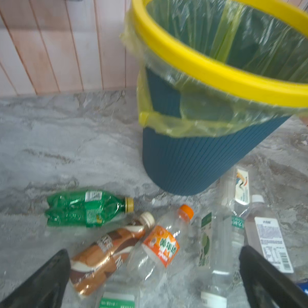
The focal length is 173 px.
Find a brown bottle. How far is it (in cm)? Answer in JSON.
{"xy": [105, 253], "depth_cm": 27.5}
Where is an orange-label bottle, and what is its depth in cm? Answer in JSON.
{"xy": [159, 245], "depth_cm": 29.1}
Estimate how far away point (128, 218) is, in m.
0.36
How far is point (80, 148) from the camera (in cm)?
43.6
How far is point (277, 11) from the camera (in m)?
0.28
